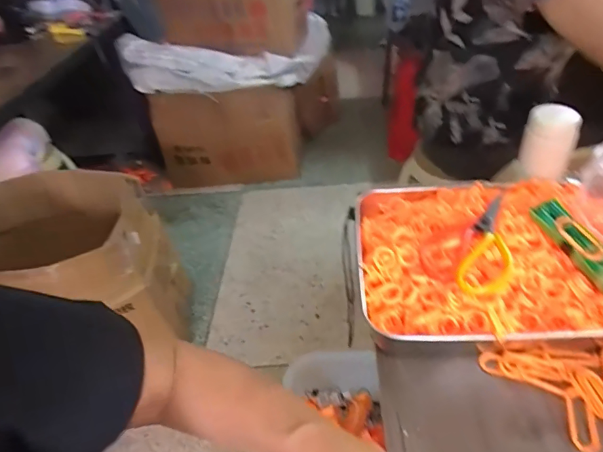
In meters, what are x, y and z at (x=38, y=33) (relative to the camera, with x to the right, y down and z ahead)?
(-0.930, -0.683, 1.625)

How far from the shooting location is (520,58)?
900 mm

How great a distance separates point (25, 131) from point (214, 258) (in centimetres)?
70.6

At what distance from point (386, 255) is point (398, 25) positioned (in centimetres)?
220.2

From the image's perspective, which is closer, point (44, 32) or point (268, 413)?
point (268, 413)

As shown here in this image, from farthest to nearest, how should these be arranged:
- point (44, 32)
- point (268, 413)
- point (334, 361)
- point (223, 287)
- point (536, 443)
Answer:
point (44, 32)
point (223, 287)
point (334, 361)
point (536, 443)
point (268, 413)

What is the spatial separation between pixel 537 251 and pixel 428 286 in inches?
4.69

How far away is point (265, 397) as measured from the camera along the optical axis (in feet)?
1.050

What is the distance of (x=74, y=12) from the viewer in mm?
1836

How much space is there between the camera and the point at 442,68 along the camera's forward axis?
1012 mm

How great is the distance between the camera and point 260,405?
314mm

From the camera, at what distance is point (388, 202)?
1.902ft

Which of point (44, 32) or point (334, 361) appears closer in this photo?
point (334, 361)

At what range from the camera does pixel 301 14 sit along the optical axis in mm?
1996

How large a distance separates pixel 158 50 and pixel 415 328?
165.2cm

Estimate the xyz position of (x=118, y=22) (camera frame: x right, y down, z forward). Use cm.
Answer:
(-69.4, -77.6, 172.5)

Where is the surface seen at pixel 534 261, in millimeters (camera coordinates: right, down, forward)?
(241, 36, 441)

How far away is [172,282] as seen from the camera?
4.440 ft

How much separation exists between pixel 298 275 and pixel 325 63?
1063 millimetres

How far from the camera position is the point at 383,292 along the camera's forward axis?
453mm

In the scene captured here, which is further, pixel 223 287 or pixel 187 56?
pixel 187 56

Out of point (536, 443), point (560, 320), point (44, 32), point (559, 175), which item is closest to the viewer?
point (536, 443)

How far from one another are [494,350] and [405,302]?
0.102 meters
